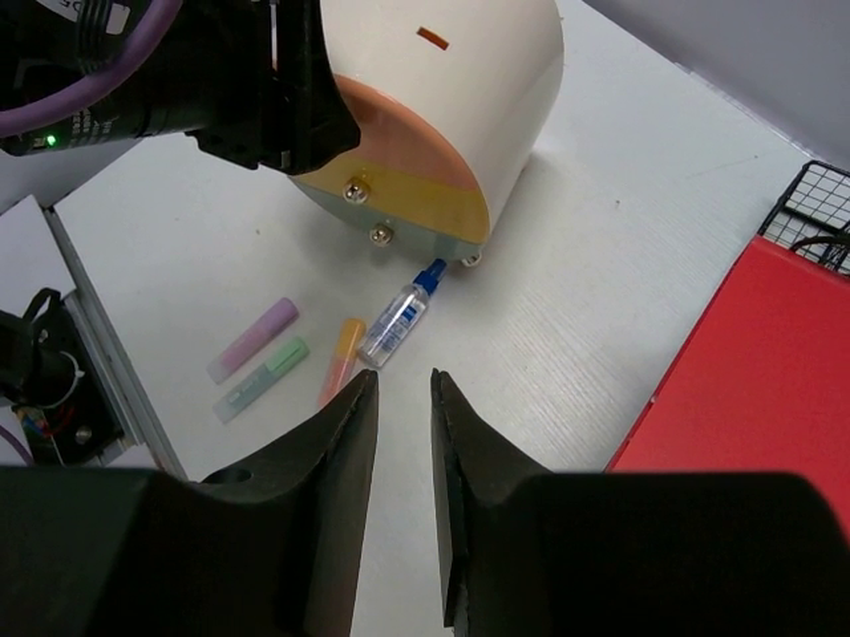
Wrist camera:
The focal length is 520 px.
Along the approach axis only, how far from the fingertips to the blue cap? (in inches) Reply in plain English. 11 inches in the pointing direction.
